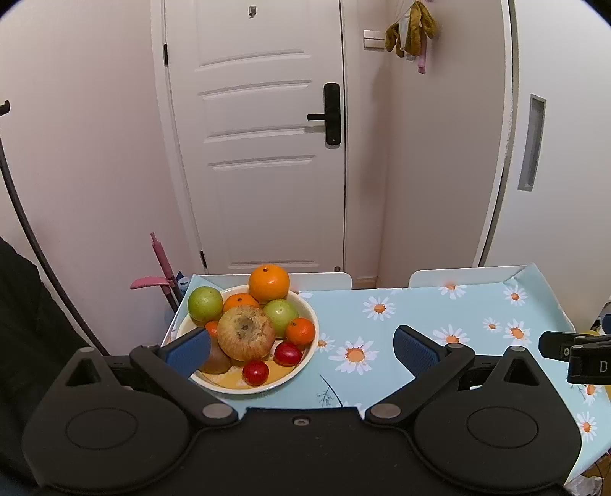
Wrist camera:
Question: Quick check: the blotchy apple wider than 10 cm? Return a boolean.
Answer: false

Question: I want to know how far the blotchy apple at pixel (246, 333) is from the large orange at pixel (268, 283). (in cm) Tell me briefly.
Answer: Approximately 9.4 cm.

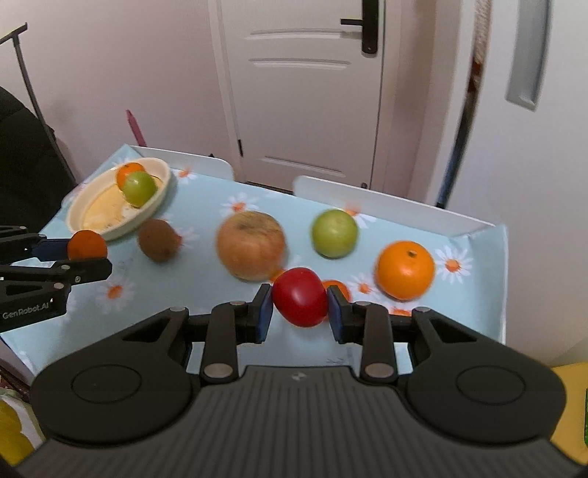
Question: Quick check: the red fruit wider than 5.1 cm? Return a boolean.
Answer: false

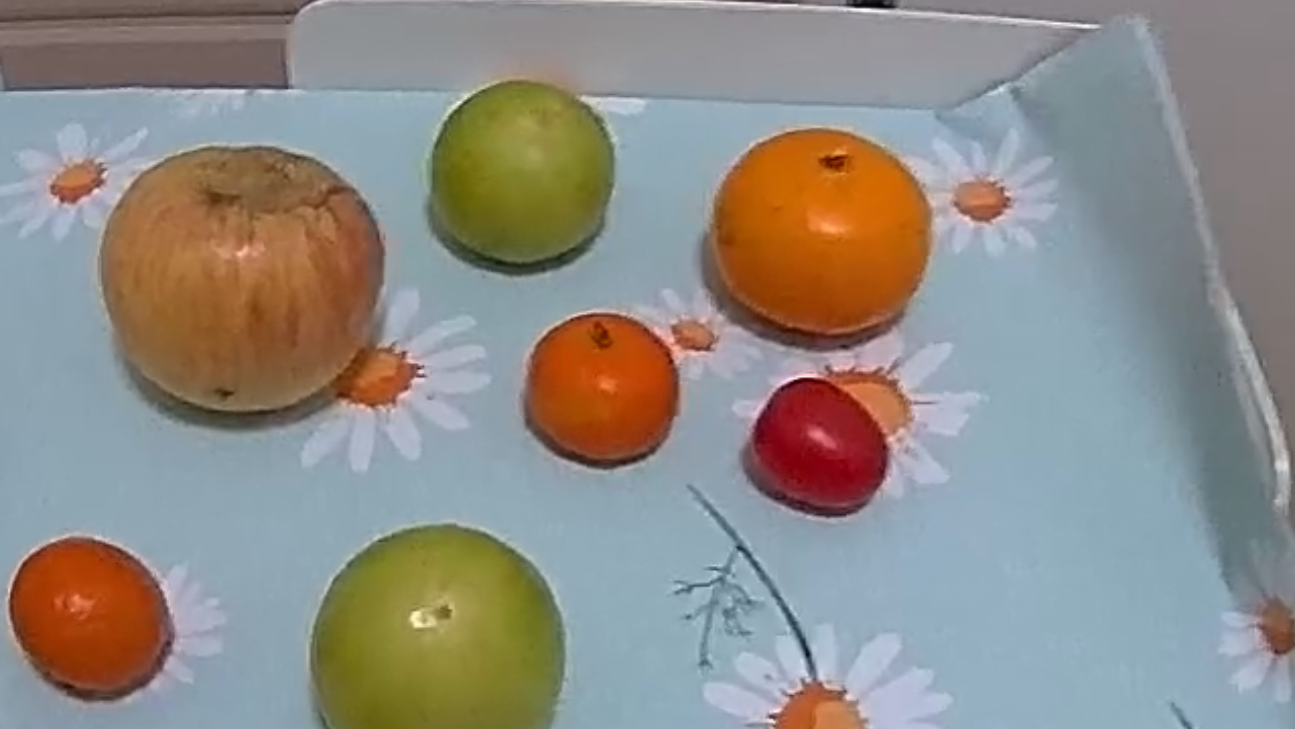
Question: Quick check: the large apple wider than 5 cm? Return a boolean.
Answer: true

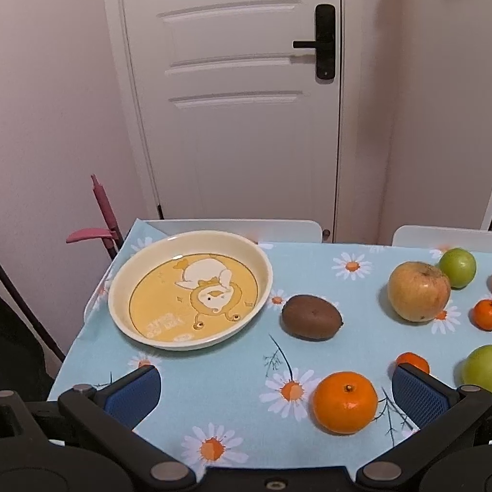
Question: Quick check: the brown kiwi wider than 20 cm? Return a boolean.
Answer: false

